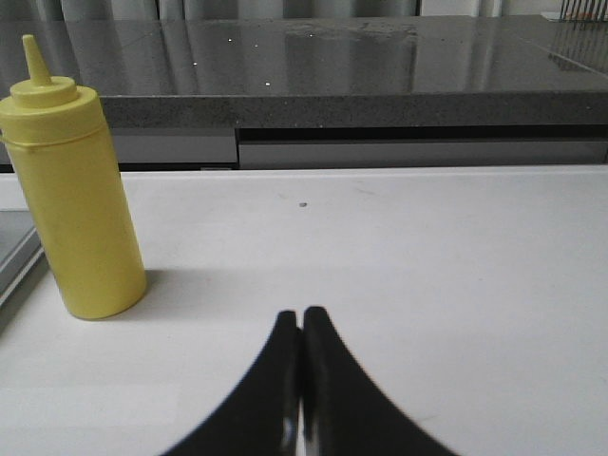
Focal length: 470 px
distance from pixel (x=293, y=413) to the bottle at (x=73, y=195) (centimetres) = 27.3
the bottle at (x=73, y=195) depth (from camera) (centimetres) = 30.1
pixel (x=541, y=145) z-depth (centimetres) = 57.5
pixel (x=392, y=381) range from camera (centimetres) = 30.2
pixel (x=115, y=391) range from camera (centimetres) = 29.9
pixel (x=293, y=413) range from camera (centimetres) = 7.3
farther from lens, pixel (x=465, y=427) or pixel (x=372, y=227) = pixel (x=372, y=227)
